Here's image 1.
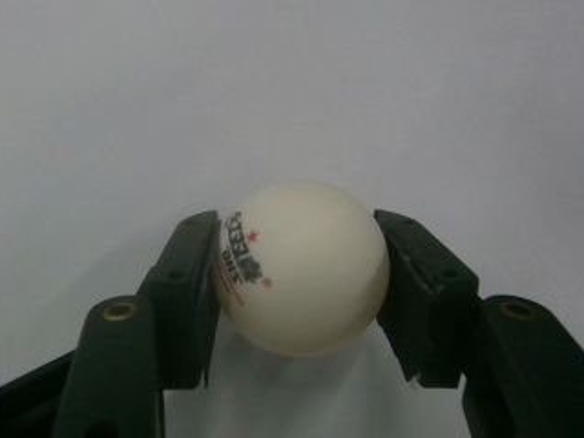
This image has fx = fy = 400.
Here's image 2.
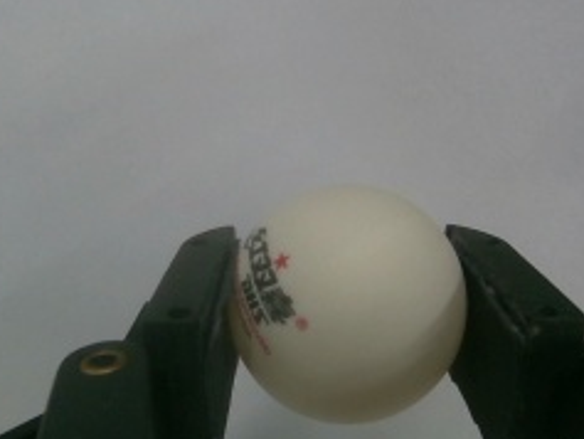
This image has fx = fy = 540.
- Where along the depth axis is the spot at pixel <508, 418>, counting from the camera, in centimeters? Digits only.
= 6.6
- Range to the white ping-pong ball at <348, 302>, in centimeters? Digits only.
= 6.6
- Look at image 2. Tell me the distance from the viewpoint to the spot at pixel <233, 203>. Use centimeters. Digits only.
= 19.1
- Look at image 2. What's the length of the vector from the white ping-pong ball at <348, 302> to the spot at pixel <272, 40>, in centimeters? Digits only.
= 19.9
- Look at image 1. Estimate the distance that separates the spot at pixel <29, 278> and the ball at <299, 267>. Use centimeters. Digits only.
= 8.7
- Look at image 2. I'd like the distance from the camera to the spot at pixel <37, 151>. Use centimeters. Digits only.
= 18.3
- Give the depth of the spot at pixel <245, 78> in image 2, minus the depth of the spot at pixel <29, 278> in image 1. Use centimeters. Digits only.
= 12.0
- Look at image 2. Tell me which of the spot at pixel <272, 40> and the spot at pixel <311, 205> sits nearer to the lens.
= spot at pixel <311, 205>
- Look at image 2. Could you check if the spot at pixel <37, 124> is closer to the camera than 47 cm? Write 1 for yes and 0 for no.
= 1
